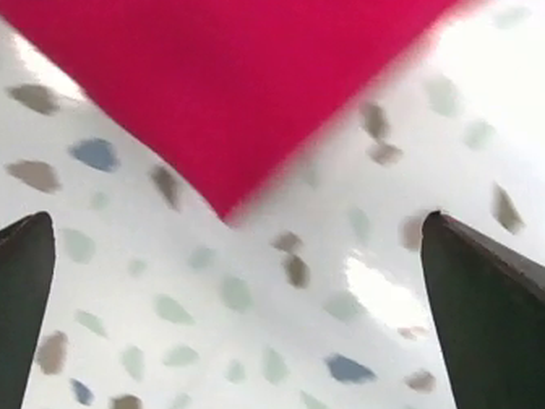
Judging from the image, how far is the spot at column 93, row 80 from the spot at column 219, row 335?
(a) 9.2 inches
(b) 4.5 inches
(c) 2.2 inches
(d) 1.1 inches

b

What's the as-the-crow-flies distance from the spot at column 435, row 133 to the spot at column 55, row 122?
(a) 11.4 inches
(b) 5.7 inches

b

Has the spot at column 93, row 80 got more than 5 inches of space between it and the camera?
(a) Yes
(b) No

a

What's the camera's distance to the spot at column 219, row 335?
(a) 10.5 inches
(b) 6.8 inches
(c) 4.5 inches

a

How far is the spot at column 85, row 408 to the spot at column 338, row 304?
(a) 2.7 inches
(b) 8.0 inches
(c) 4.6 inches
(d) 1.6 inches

c

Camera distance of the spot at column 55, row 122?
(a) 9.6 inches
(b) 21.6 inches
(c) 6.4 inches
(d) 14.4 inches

a

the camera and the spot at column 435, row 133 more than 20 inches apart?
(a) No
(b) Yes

a

